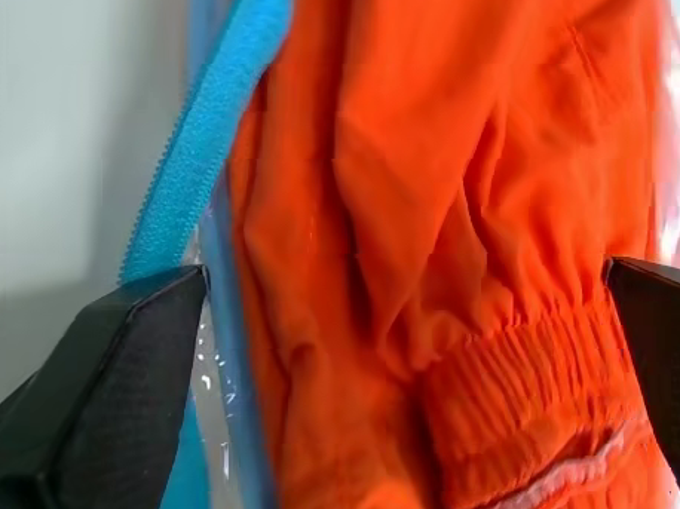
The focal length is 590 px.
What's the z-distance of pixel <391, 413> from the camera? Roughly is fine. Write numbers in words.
Eleven centimetres.
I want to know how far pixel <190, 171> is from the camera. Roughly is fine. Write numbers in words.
Ten centimetres.
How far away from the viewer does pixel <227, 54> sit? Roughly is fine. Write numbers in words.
Ten centimetres.
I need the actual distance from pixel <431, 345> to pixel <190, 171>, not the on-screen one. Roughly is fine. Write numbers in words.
Five centimetres.
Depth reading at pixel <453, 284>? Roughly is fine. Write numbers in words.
Eleven centimetres.
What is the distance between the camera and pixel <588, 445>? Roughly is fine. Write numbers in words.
Twelve centimetres.
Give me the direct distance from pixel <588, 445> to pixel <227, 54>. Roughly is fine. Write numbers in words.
Ten centimetres.
